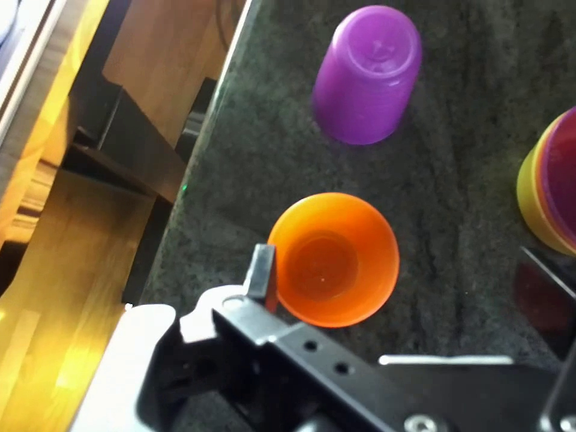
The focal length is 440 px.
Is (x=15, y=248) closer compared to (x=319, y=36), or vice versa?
(x=319, y=36)

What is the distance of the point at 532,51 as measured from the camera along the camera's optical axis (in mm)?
362

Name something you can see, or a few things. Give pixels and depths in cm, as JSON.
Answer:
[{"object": "purple cup", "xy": [367, 78], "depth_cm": 27.2}, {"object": "orange cup", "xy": [338, 263], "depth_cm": 33.2}]

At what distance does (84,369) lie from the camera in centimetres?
123.8

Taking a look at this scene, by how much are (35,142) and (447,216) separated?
1.395ft

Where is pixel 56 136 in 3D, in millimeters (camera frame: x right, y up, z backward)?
(-266, 91, -522)

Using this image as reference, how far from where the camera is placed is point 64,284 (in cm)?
126.8

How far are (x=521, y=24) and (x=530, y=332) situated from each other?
0.26m

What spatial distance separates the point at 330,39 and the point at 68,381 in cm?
123.1

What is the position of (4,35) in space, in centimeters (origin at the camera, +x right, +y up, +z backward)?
(-27.4, 17.5, -44.4)

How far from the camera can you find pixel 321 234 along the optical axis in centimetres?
33.4

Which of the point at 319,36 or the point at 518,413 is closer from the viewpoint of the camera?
the point at 518,413

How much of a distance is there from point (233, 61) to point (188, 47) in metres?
1.07

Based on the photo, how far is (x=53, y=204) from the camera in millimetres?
1289

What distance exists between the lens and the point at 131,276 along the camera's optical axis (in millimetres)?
1150

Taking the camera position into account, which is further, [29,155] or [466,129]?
[29,155]

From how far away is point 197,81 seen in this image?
132.0 cm

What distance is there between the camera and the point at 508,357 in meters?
0.32
